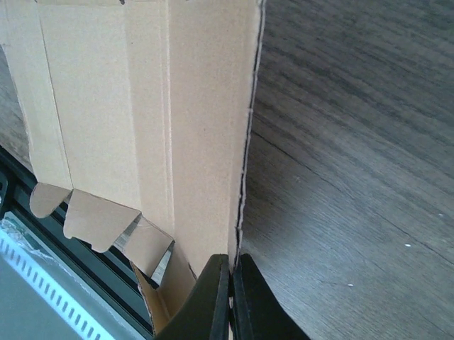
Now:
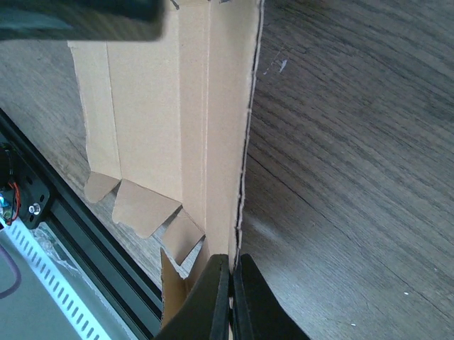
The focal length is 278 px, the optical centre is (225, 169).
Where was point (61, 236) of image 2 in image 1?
[30, 225]
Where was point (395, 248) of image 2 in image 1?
[393, 196]
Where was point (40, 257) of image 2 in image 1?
[12, 249]
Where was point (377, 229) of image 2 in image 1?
[371, 177]
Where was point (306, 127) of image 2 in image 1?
[279, 64]
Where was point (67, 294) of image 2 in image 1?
[48, 283]
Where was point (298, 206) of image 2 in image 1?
[278, 160]
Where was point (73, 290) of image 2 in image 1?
[53, 279]
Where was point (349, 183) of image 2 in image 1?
[335, 126]
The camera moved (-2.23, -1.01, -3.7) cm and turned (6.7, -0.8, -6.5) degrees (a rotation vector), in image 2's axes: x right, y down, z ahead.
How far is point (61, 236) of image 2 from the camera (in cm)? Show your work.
In image 1: (30, 225)
Lens distortion: small
Without the rotation = (30, 225) rotated by (-6.7, 0.8, 6.5) degrees = (24, 236)
Shift in x = 24 - 61 = -37 px
Pixels from centre = 24 - 225 = -201 px
Depth = (focal length * move right - pixels from centre * move ahead) / shift = (278 * (-2.23) - (-201) * (-3.7)) / (-37) = (-619.94 - 743.7) / (-37) = -1363.64 / (-37) = 36.9 cm
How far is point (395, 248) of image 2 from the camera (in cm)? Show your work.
In image 1: (393, 196)
Lens distortion: small
Without the rotation = (393, 196) rotated by (-6.7, 0.8, 6.5) degrees = (396, 250)
Shift in y = 250 - 248 = 2 px, too small to triangulate
Depth by eye ≈ 21.5 cm
